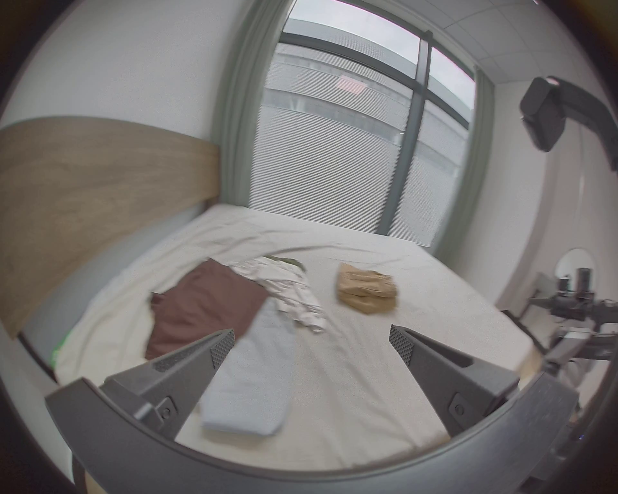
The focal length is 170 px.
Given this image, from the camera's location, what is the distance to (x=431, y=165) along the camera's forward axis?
1.363m

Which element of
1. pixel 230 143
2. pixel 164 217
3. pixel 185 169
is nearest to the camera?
pixel 164 217

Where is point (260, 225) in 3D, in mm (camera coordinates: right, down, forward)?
(-305, -143, 1031)

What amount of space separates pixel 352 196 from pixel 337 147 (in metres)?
0.487

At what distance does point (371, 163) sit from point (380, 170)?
126 millimetres

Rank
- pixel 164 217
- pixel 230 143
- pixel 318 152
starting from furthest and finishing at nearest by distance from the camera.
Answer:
pixel 318 152, pixel 230 143, pixel 164 217

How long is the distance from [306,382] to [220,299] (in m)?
0.278

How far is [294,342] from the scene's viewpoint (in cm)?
38.0

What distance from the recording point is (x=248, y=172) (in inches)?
48.28

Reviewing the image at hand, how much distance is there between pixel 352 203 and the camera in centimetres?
157.7

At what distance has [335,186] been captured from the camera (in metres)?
1.487

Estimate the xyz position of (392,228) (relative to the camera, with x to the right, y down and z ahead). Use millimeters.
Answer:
(870, -204, 1617)

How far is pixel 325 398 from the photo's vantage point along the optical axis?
0.262 m

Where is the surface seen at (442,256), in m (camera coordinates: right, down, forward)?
(1.605, 0.108, 1.664)

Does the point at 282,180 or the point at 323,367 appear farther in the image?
the point at 282,180

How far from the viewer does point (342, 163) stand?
1.407 metres

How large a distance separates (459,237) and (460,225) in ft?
0.520

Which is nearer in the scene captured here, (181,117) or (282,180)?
(181,117)

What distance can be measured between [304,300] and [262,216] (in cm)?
89.8

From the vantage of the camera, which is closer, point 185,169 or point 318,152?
point 185,169

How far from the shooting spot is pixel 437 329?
1.589 ft

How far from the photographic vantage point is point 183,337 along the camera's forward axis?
0.263 metres

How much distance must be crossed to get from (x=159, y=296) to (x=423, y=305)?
92.7 centimetres
